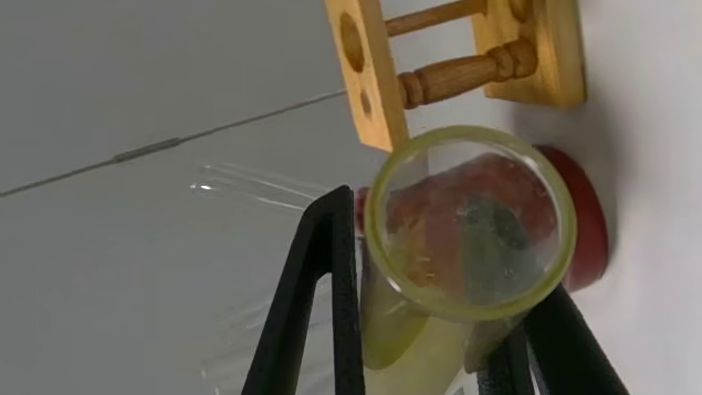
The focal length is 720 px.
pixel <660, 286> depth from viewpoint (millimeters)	281
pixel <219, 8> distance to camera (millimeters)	453
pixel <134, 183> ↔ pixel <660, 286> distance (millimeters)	319
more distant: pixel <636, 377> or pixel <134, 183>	pixel <134, 183>
